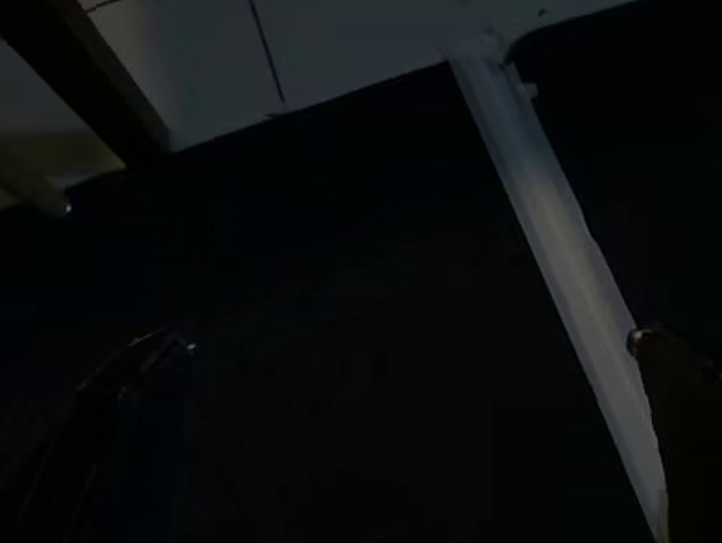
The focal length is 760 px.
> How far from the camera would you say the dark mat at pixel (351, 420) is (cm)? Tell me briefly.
It's roughly 70.5 cm from the lens.
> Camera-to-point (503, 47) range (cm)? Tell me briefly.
Somewhere near 77.0 cm.
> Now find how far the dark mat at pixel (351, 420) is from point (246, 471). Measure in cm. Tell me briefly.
About 10.7 cm apart.
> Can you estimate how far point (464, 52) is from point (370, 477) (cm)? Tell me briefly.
Looks like 42.9 cm.
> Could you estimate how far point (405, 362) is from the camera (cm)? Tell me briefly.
The camera is 71.4 cm from point (405, 362).
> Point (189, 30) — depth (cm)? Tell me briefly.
Around 78.8 cm.
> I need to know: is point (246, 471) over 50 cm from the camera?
yes
